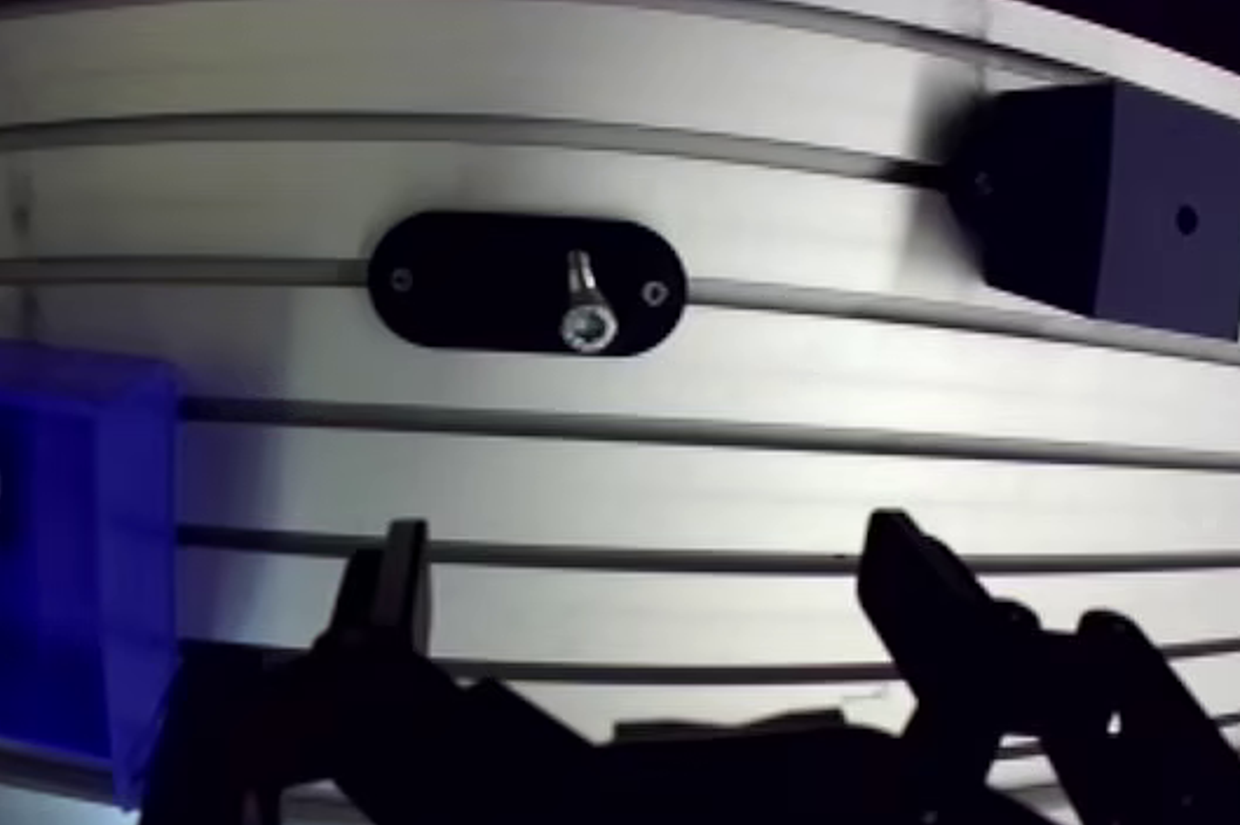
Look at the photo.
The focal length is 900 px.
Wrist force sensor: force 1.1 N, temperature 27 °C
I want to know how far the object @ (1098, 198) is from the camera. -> 221 mm.
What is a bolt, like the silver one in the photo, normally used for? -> Fastening parts together
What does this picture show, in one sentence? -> It shows a dark gripper in front of a grooved metallic surface that holds a black plate with a silver bolt, a blue box and a dark block.
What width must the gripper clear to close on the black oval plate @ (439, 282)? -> 45 mm.
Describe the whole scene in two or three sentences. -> A pale metallic surface with long parallel grooves fills the view, and a black plate with rounded ends and a silver bolt on it sits near the middle. A blue translucent box is at the left edge and a dark block is at the upper right. The dark fingers of a gripper reach in from the bottom.
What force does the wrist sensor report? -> 1.1 N
